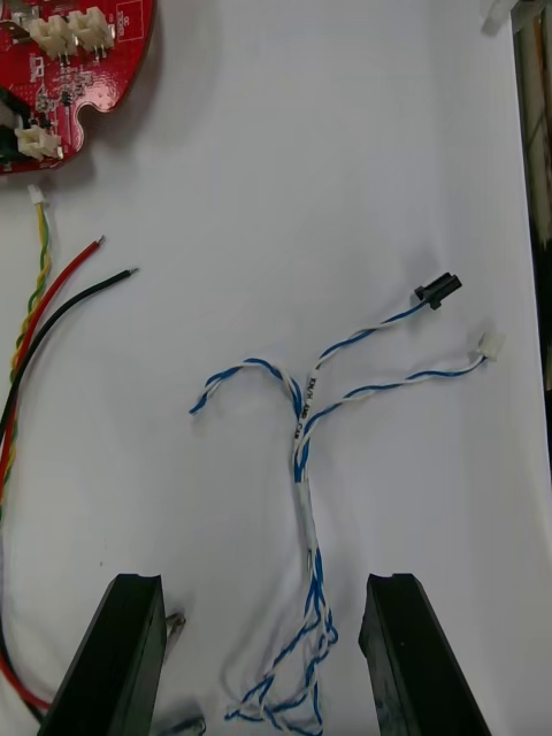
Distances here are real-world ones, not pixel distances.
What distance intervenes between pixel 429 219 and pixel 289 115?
0.166 ft

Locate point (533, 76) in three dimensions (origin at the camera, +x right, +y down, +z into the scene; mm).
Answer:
(75, -82, 126)

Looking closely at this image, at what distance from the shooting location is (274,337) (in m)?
0.137

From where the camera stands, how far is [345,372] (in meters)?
0.137

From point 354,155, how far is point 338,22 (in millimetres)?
37

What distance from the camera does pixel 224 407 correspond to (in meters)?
0.139

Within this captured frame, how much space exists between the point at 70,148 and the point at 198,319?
58mm

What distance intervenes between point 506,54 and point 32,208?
0.145m

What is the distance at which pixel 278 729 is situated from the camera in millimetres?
149

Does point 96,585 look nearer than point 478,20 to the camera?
No

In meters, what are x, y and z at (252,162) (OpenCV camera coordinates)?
(-0.004, -0.060, 0.132)

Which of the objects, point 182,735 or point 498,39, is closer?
point 498,39

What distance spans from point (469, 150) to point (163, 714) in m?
0.203

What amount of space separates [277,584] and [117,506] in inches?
2.23

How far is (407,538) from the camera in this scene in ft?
0.461

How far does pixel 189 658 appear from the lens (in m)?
0.148

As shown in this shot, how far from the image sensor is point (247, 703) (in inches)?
5.85

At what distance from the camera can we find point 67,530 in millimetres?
146

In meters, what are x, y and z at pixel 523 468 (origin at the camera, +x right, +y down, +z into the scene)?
(0.078, 0.031, 0.137)

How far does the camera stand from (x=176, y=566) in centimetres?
14.5
